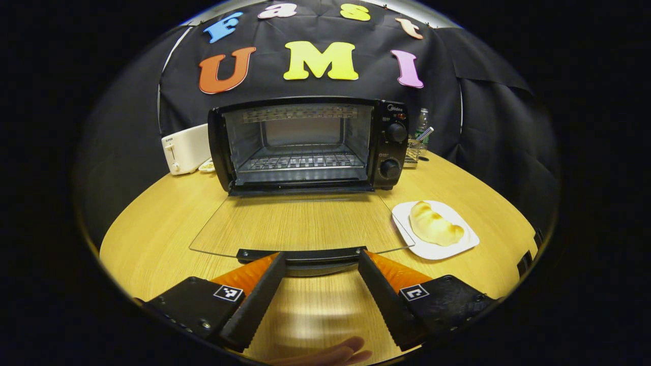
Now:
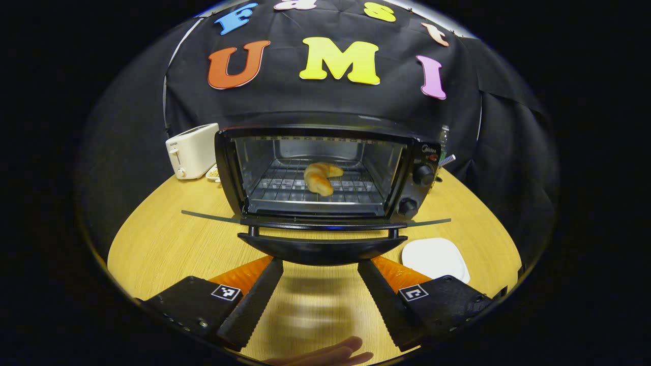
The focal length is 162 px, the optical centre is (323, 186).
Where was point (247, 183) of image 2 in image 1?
[235, 157]
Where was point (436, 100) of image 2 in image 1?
[414, 89]
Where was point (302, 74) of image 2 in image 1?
[286, 75]
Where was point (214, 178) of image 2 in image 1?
[207, 169]
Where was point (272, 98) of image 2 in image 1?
[259, 98]
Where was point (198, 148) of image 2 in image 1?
[192, 143]
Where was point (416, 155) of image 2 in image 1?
[383, 113]
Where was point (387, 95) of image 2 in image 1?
[366, 88]
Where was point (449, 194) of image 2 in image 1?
[437, 169]
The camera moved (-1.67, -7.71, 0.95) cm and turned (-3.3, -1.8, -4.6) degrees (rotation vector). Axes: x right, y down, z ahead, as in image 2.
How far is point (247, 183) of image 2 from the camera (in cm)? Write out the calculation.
Match in image 1: (235, 157)
Lens distortion: too large to triangulate
Depth by eye ≈ 25.2 cm
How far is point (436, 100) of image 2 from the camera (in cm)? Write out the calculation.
Match in image 1: (414, 89)
Lens distortion: too large to triangulate
Depth by eye ≈ 50.6 cm
